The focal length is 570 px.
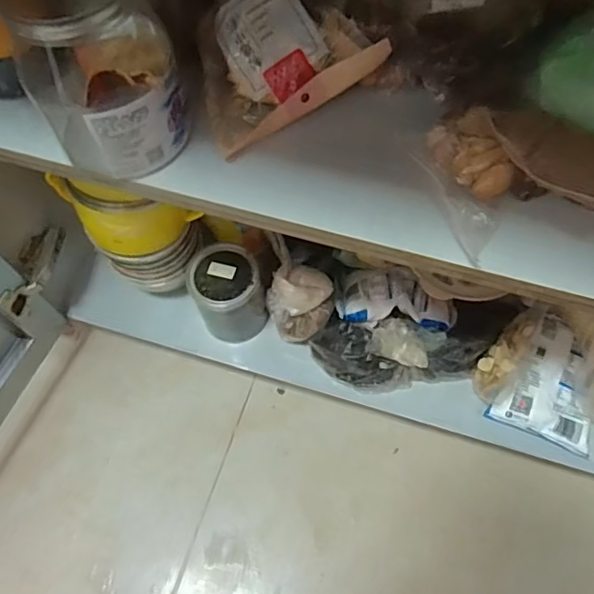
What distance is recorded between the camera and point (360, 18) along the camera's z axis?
1.411 feet

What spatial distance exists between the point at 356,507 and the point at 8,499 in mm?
427

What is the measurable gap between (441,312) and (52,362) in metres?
0.525

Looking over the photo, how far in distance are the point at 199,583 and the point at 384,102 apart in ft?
1.874

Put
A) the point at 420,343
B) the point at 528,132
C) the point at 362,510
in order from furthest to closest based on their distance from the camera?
the point at 362,510
the point at 420,343
the point at 528,132

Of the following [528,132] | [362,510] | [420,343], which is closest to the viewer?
[528,132]

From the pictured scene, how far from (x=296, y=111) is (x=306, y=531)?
1.655 ft

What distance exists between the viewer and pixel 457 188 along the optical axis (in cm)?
39.7

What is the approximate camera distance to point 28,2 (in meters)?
0.373

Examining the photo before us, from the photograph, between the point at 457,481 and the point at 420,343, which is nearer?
the point at 420,343

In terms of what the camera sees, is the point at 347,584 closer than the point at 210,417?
Yes

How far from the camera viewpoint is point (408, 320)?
2.186 ft

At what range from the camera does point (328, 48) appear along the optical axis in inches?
16.63

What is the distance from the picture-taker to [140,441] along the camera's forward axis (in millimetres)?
746

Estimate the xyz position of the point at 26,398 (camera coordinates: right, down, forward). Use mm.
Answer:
(-353, 131, 767)

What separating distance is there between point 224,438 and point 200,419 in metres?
0.041

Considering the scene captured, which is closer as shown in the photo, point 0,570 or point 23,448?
point 0,570

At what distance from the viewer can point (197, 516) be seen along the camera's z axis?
716 mm

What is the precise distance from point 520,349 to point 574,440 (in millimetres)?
115

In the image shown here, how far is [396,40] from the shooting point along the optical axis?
0.432 meters

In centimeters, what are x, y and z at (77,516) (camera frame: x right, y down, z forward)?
(-26.2, 26.3, 70.8)

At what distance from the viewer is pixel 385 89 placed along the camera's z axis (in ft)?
1.459

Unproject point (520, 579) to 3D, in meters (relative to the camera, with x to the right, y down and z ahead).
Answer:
(0.265, 0.329, 0.672)
